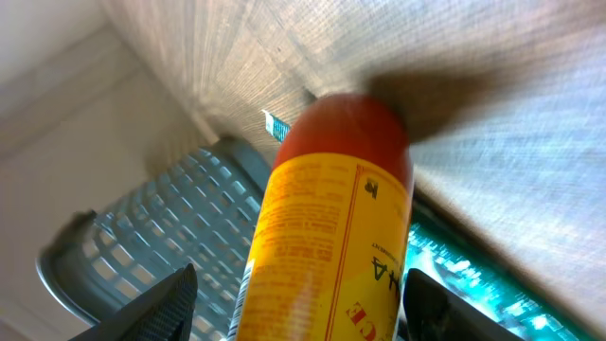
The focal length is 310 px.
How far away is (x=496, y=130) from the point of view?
0.363 ft

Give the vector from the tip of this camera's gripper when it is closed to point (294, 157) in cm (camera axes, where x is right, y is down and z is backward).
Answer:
(-0.2, -3.9, -1.6)

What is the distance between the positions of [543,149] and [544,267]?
0.242 ft

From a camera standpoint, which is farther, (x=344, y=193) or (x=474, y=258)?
(x=474, y=258)

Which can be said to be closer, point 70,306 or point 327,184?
point 327,184

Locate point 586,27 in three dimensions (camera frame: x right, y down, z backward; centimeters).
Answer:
(6.8, -3.3, -7.2)

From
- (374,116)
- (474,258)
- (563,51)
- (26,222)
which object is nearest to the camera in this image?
(563,51)

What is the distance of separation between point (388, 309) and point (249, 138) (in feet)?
1.14

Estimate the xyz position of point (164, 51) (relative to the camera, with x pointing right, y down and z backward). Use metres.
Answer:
(-0.194, -0.168, -0.435)

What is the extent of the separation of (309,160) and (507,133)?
0.07 metres

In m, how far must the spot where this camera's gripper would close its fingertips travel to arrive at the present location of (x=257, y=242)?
0.02

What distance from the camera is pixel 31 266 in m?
0.64

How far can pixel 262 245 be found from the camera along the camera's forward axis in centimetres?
9.8

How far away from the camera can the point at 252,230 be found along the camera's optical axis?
1.445ft

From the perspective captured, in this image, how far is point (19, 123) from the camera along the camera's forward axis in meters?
0.64

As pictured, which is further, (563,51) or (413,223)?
(413,223)

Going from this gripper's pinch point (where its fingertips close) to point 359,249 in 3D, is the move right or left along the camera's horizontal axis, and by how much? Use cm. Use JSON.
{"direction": "right", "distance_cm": 1.8}

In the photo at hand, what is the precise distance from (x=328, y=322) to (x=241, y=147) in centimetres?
38.5

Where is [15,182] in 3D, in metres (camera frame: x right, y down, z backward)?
(-0.592, 0.027, -0.632)

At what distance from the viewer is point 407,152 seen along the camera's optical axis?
123mm

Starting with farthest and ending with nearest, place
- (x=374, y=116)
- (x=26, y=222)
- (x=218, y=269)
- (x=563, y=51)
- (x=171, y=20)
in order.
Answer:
(x=26, y=222)
(x=218, y=269)
(x=171, y=20)
(x=374, y=116)
(x=563, y=51)

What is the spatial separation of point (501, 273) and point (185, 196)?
36.0cm

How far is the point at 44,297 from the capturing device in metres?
0.65

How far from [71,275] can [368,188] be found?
0.38 metres

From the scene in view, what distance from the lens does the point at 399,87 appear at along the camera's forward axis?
0.13 m

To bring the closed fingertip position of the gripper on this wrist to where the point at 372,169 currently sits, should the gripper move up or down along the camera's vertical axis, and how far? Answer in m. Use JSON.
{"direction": "up", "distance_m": 0.035}

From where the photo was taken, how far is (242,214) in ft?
1.42
